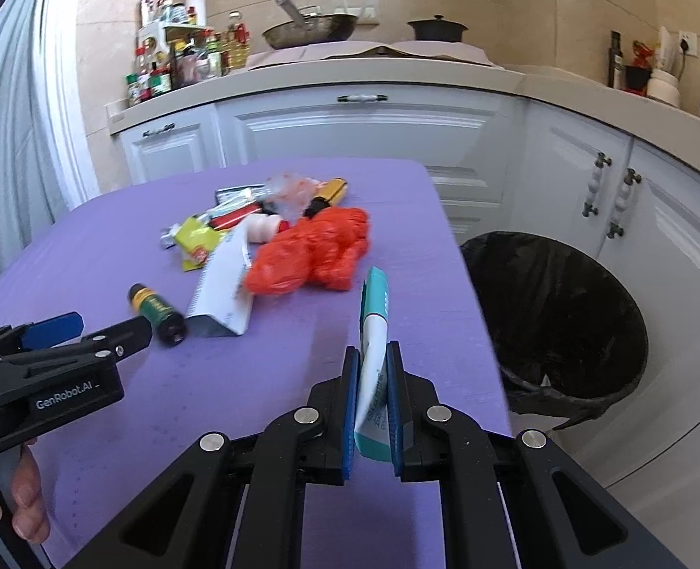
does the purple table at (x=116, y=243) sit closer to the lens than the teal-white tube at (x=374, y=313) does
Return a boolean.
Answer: False
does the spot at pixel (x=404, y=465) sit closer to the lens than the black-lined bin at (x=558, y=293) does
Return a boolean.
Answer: True
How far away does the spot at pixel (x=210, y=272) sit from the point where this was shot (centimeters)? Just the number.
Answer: 18.8
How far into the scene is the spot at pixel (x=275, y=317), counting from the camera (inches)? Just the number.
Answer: 7.4
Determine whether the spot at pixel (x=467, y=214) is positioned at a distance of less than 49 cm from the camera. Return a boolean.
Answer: False
